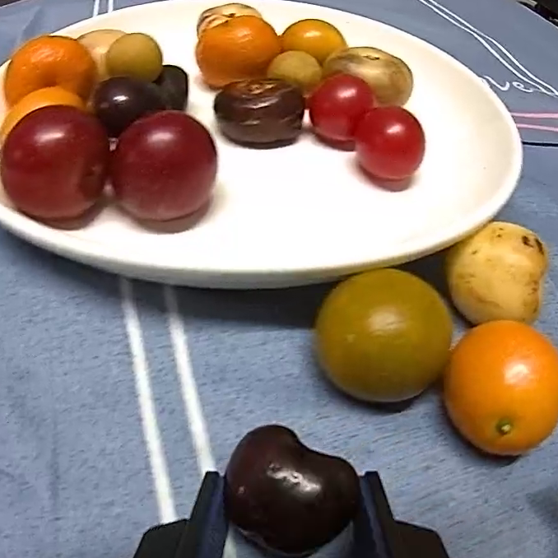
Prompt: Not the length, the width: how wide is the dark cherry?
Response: Probably around 0.031 meters.

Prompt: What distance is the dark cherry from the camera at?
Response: Around 0.107 meters.

